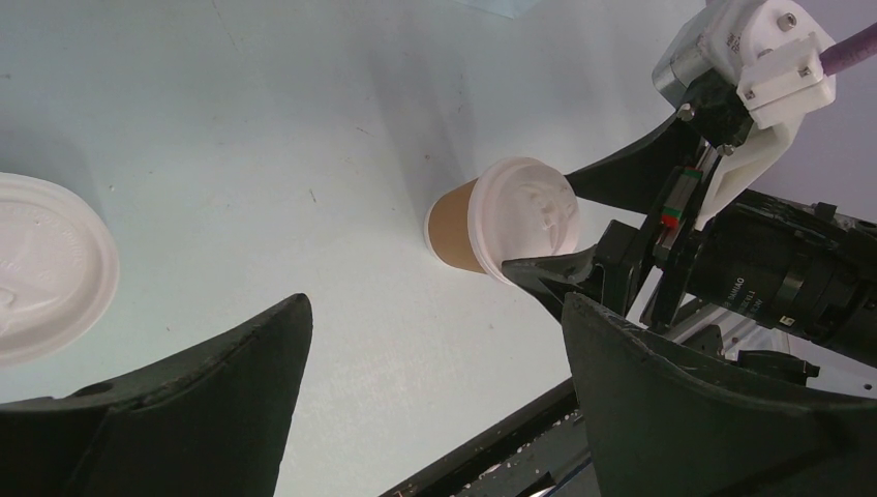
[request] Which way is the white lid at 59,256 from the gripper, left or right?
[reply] left
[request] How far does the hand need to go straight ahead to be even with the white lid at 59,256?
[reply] 0.061 m
